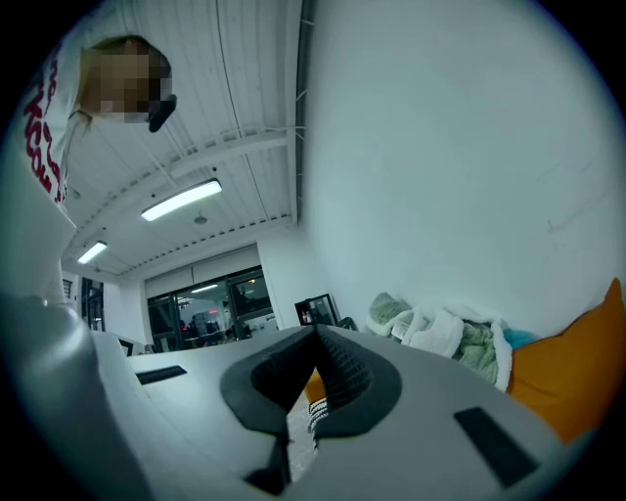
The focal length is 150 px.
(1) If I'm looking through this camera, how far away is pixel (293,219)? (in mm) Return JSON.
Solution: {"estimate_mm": 3048}
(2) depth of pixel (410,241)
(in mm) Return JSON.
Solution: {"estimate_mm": 548}
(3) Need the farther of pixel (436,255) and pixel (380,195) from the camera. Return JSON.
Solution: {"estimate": "pixel (380,195)"}
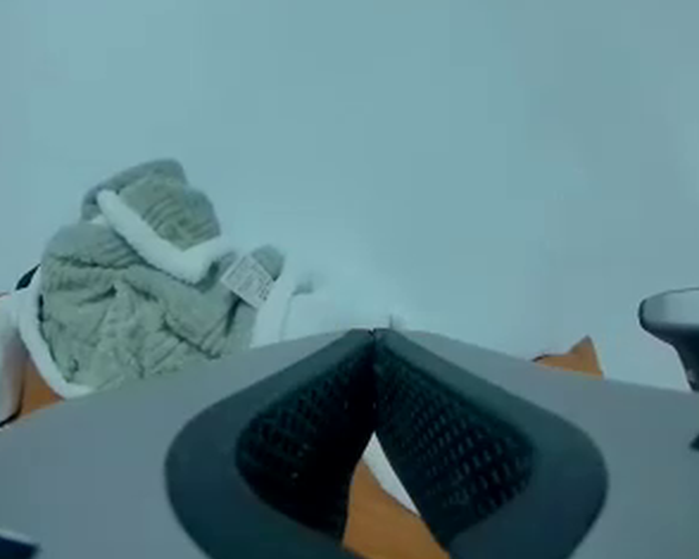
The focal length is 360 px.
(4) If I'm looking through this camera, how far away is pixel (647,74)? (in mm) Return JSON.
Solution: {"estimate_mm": 561}
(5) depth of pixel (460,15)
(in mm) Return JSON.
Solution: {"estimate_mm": 564}
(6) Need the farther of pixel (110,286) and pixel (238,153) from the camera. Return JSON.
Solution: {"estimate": "pixel (238,153)"}
